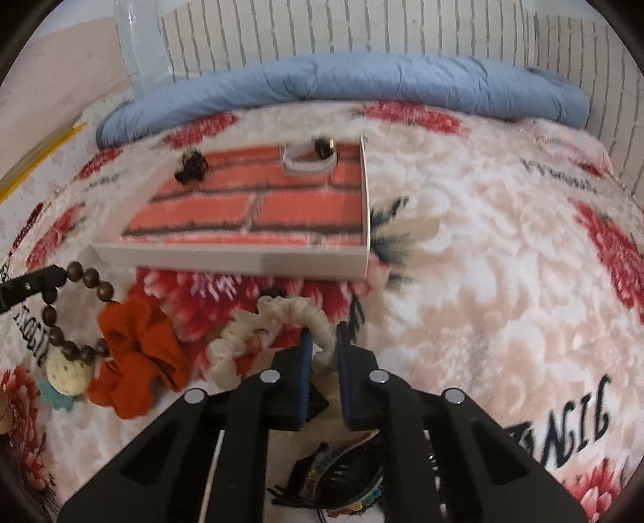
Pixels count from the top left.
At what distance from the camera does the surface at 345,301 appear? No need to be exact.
7 inches.
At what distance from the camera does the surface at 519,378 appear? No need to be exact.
5 inches.
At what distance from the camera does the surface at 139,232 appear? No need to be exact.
10 inches.
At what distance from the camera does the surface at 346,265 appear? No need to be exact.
7 inches.
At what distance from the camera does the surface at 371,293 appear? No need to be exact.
8 inches.
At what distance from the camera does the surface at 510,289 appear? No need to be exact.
7 inches.
